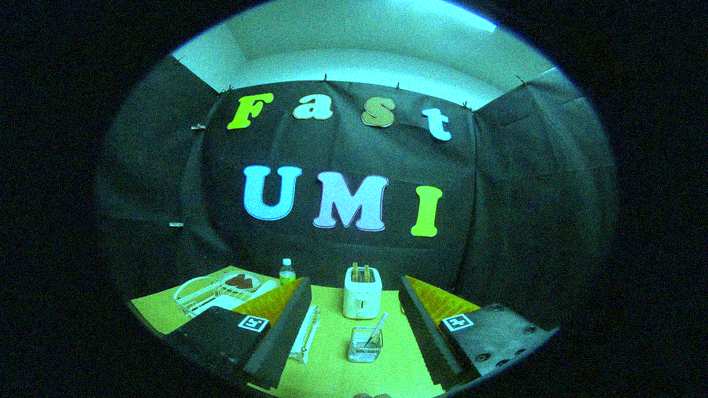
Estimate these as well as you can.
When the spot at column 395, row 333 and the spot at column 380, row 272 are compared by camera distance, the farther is the spot at column 380, row 272.
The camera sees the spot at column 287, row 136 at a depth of 865 mm.
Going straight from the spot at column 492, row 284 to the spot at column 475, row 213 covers 502 mm.
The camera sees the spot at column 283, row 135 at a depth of 862 mm.
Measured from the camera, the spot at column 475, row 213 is 926 mm away.
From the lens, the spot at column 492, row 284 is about 696 mm away.
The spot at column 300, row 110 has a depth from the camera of 881 mm.
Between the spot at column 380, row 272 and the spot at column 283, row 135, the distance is 989 mm.
